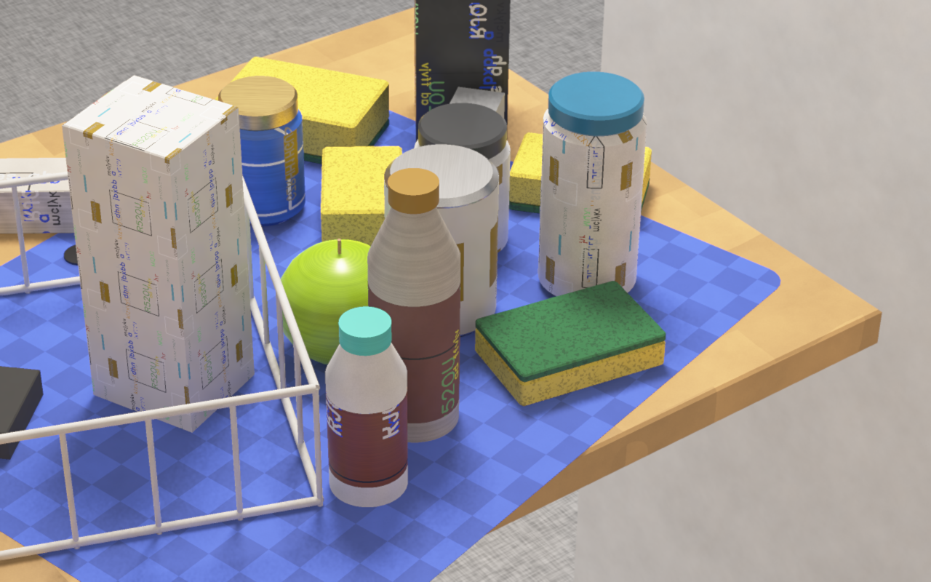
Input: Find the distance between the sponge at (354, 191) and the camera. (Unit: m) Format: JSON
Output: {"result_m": 1.45}
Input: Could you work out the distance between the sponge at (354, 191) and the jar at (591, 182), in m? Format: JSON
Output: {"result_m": 0.19}
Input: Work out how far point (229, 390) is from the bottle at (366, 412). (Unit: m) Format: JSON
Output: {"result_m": 0.15}
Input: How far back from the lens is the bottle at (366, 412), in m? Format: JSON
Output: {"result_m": 1.20}
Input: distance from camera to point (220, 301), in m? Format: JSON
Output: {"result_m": 1.28}
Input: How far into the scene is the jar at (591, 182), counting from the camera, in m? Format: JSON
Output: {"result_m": 1.35}
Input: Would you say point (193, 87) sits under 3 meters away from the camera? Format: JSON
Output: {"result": true}
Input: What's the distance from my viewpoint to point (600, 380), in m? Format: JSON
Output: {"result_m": 1.34}
